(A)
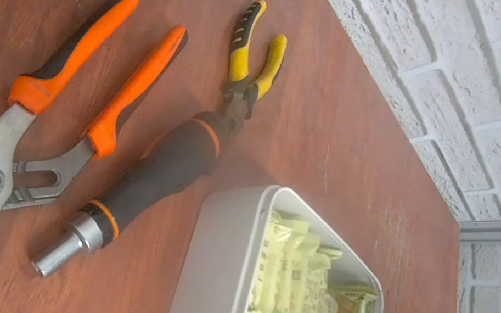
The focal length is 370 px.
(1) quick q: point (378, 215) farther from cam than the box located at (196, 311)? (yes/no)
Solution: yes
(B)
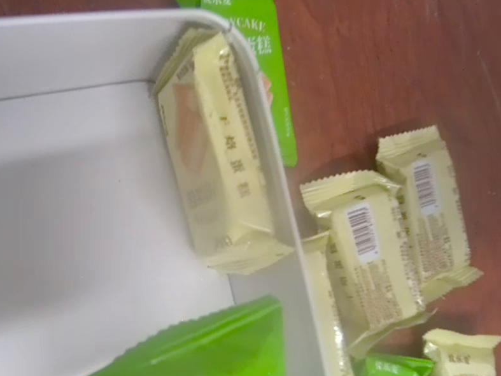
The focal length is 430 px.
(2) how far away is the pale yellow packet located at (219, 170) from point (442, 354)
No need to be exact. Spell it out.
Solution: seventeen centimetres
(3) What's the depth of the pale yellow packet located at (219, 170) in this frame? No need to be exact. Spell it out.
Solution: sixteen centimetres
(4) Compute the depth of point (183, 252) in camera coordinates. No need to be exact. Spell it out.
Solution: nineteen centimetres
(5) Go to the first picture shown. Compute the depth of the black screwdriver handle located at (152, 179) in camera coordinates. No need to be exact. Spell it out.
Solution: twenty-one centimetres
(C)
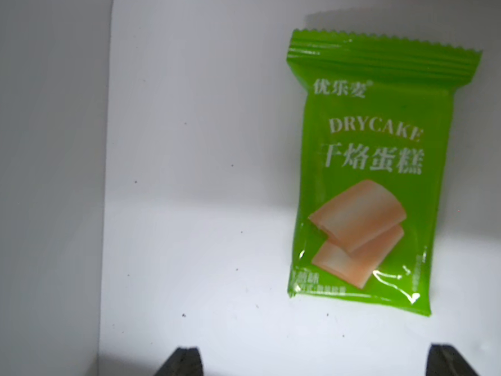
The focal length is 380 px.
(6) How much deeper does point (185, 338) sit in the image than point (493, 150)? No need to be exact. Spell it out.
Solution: five centimetres
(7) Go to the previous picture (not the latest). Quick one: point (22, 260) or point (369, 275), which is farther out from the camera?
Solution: point (369, 275)
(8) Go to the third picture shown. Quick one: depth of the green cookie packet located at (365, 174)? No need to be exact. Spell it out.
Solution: eleven centimetres
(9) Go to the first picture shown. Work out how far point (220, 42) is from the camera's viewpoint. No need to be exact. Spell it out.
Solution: thirty-two centimetres
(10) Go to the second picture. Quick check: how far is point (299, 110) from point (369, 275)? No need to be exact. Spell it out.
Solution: nine centimetres
